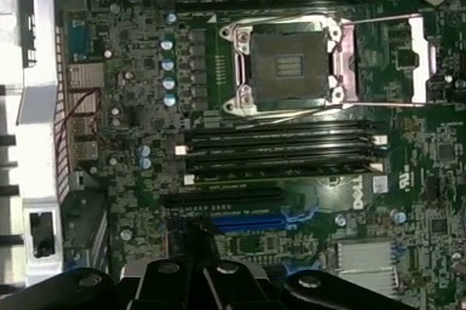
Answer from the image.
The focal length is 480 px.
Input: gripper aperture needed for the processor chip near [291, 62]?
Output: I'd say 5.8 cm.
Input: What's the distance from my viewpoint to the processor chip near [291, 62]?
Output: 35.9 cm or so.
